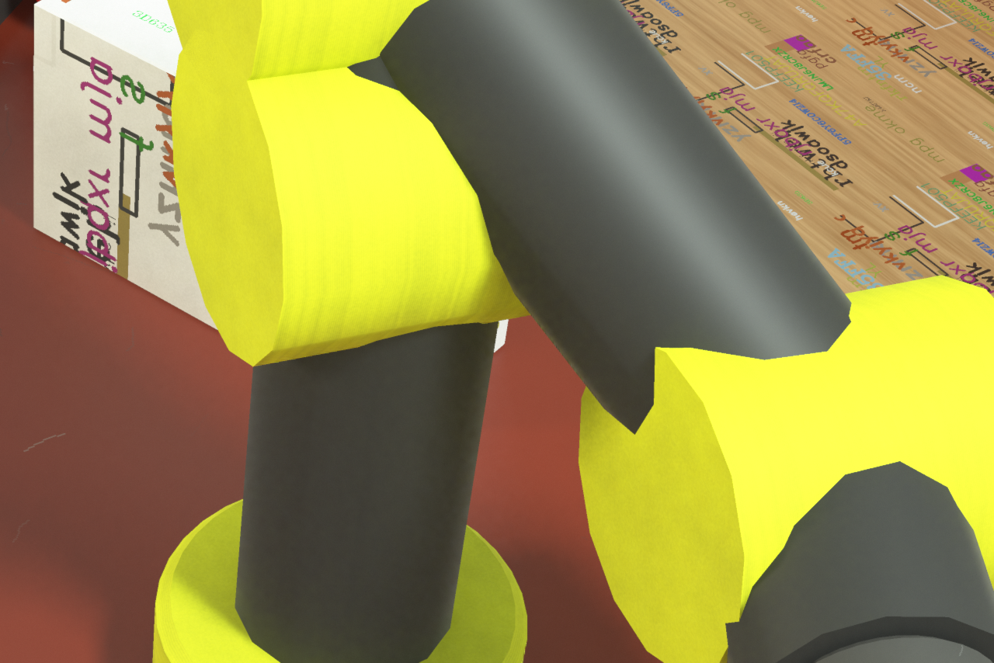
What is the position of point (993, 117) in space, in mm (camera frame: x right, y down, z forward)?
(505, -218, 2417)

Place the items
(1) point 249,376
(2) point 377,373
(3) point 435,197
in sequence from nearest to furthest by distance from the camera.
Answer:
(3) point 435,197, (2) point 377,373, (1) point 249,376

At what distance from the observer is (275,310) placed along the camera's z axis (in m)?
0.547

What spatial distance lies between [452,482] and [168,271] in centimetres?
22.9

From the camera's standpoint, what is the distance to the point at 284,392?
0.602 metres

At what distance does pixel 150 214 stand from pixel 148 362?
0.051 m

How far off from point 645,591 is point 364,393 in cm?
8.5

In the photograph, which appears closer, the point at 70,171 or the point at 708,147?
the point at 708,147

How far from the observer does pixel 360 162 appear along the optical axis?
54.0cm

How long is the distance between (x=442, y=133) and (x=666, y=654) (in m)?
0.136

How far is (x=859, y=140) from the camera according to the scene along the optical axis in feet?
7.722

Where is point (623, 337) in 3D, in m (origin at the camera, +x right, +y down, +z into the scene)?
(0.029, 0.001, 0.548)

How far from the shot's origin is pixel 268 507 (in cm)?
62.9

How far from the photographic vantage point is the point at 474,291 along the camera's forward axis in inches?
22.32

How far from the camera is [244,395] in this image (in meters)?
0.796

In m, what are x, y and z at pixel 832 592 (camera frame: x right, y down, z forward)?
(0.072, 0.056, 0.513)

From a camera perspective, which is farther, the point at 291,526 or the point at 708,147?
the point at 291,526

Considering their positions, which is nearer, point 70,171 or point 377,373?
point 377,373

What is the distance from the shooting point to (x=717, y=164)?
552mm

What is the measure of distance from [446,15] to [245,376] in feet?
0.951

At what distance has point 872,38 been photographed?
250.9 cm

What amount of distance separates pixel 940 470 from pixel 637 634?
88mm

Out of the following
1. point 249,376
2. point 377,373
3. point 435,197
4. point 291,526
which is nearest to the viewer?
point 435,197
